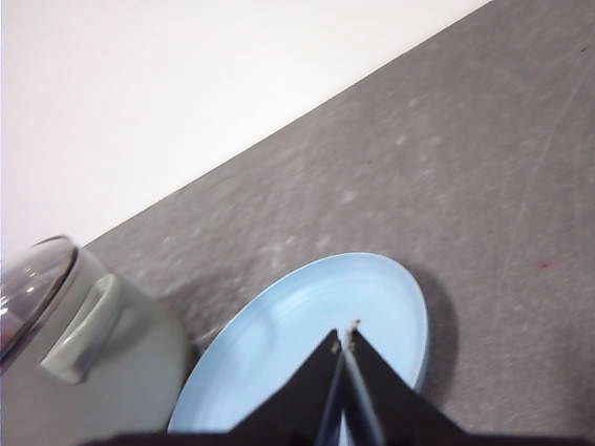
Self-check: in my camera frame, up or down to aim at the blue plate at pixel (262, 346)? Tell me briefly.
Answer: Down in the wrist-cam view.
